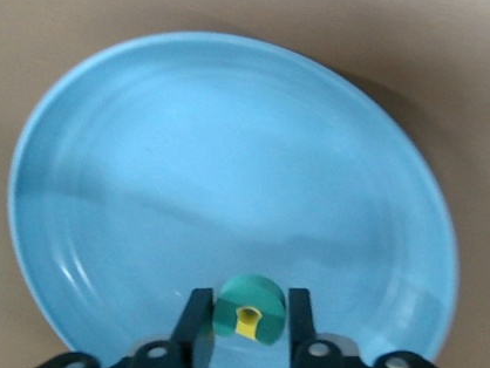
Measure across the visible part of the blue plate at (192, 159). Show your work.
True size ≈ 18.8 cm
Edges: (9, 200), (441, 196)
Apparent size = √((441 - 9)² + (200 - 196)²) = 432 px
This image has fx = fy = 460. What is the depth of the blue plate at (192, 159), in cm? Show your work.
Distance from the camera = focal length · true size / apparent size = 460 · 18.8 / 432 = 20.0 cm
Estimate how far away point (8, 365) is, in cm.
28.3
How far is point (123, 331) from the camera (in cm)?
23.5
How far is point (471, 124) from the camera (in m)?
0.183
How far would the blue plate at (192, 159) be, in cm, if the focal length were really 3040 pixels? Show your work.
Distance from the camera = focal length · true size / apparent size = 3040 · 18.8 / 432 = 132.3 cm
